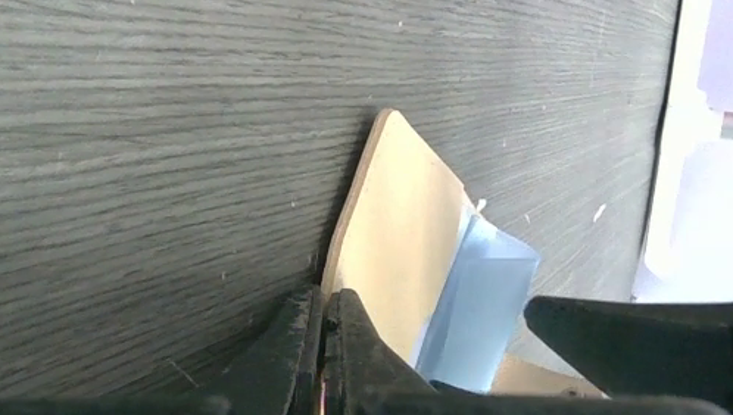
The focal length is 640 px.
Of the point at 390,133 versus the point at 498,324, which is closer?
the point at 390,133

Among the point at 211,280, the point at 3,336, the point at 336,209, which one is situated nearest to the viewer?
the point at 3,336

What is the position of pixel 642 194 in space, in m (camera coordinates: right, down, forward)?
(0.240, -0.011, 0.571)

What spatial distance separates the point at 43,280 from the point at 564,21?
24.2 centimetres

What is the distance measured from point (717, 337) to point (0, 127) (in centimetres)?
18.9

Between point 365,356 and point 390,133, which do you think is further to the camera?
point 390,133

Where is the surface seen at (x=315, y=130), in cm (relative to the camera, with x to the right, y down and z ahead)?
(-1.1, -1.7, 13.9)

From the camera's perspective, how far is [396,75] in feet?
0.530

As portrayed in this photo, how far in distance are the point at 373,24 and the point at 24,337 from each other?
9.9cm

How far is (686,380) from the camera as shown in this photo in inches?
7.80

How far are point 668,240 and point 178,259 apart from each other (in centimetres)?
65.3

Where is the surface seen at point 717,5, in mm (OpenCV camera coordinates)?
(345, -199, 653)

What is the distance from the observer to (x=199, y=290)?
11.9cm

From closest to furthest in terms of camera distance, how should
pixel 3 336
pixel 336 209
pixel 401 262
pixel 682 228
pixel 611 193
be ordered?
pixel 3 336, pixel 336 209, pixel 401 262, pixel 611 193, pixel 682 228

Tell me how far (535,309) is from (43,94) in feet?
0.623

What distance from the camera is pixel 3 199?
8.2 cm

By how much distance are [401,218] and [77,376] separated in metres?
0.095

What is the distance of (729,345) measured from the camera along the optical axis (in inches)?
7.30

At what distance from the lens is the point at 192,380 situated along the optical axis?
122 millimetres

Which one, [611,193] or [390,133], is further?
[611,193]

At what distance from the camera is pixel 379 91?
0.157 m

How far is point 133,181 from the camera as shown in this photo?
0.100 meters

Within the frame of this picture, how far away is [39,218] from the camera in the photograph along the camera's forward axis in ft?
0.285
